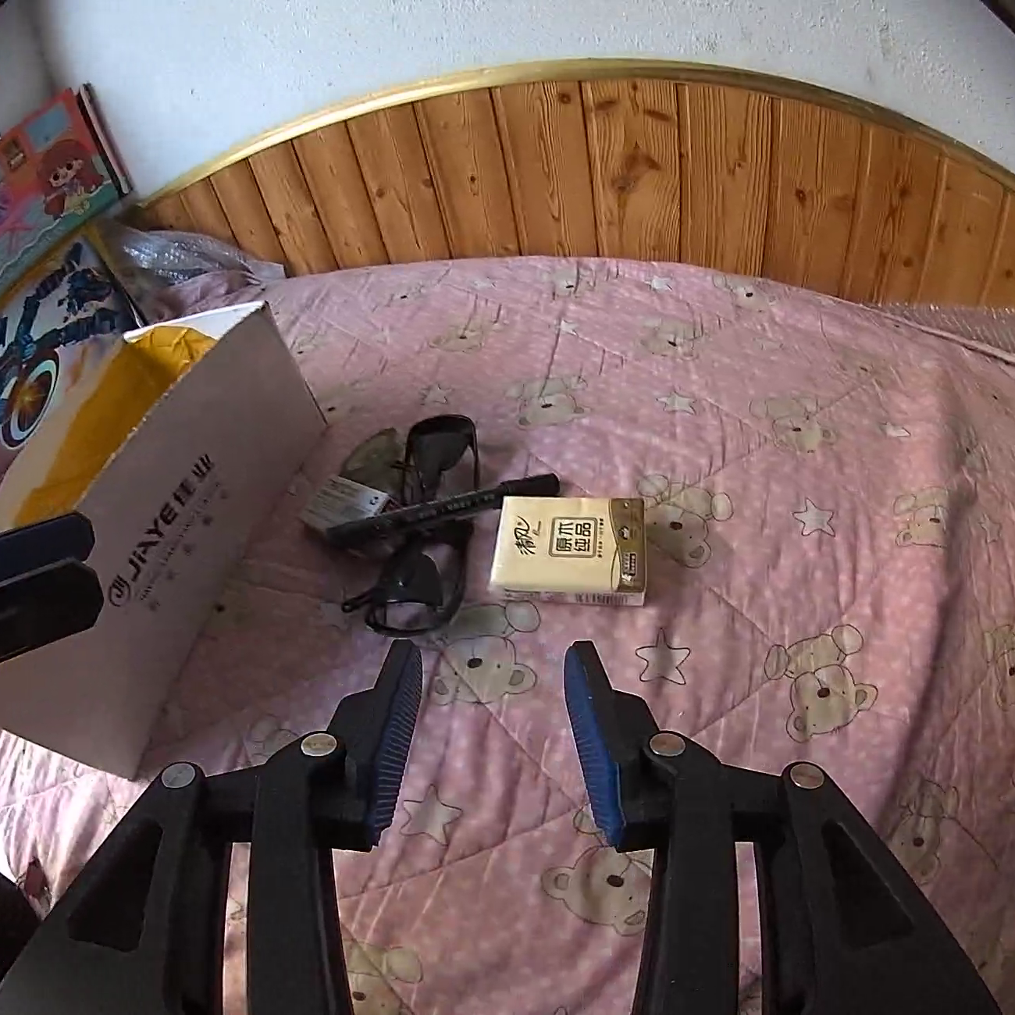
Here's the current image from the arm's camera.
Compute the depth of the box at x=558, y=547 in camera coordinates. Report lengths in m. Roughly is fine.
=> It's roughly 0.23 m from the lens.
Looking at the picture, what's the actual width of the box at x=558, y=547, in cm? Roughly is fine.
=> Probably around 7 cm.
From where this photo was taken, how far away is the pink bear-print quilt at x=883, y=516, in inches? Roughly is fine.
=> Close to 9 in.
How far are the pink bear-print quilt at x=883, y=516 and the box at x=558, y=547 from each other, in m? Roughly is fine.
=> I get 0.21 m.
